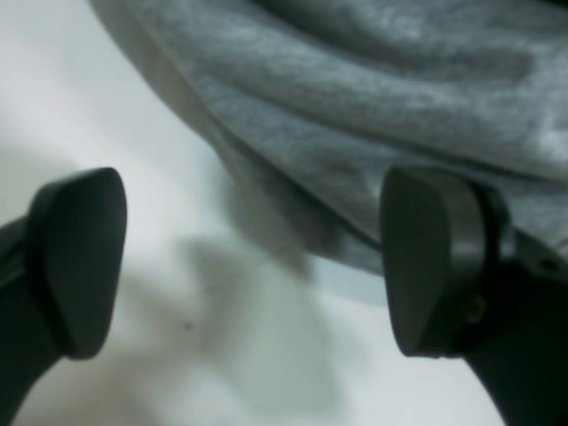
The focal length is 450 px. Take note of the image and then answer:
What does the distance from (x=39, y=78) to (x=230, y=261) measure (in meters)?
0.105

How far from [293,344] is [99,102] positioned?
116mm

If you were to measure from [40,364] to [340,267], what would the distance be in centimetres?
10.1

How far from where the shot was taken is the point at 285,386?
0.480ft

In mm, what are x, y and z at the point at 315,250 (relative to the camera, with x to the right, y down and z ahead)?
(11, 13, 156)

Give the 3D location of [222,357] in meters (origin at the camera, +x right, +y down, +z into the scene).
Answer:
(-0.021, 0.049, 0.147)

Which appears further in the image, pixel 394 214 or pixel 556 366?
pixel 394 214

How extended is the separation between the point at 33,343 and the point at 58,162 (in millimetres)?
103

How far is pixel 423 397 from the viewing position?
149mm

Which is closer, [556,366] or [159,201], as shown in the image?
[556,366]

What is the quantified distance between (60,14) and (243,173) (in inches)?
4.07

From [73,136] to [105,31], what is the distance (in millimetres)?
46

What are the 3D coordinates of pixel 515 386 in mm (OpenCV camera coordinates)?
(38, 29, 75)

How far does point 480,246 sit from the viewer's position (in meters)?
0.073

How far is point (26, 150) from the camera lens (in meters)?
0.163

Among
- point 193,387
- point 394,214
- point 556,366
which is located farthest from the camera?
point 193,387

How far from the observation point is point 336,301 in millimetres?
154

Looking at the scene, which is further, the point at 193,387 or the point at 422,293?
the point at 193,387

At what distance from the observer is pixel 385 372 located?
150 mm

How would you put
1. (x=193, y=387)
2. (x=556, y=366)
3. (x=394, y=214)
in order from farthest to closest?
(x=193, y=387)
(x=394, y=214)
(x=556, y=366)

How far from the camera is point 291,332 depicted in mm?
151

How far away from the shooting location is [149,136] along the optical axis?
0.166 metres

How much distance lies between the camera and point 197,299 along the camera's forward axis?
152mm
